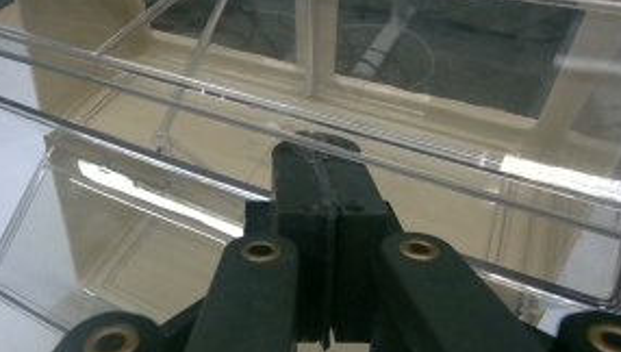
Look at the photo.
How far does pixel <129, 227> sit from pixel <153, 298> in centimetres? They're about 6.3 centimetres apart.
Pixel <129, 266> further away than pixel <500, 346>? yes
depth of pixel <324, 261>
Give it in centimetres. I'd estimate 8.3 centimetres.
Taking depth into account, what's the distance between pixel <129, 266> and pixel <224, 148> in centimetres? Around 15.0 centimetres.
How much is the distance from pixel <72, 277> to pixel <500, 346> in centimetres? About 34.8 centimetres.
Tell me the distance from the viewpoint to pixel <224, 148>. Give it in centimetres. That's 25.1 centimetres.
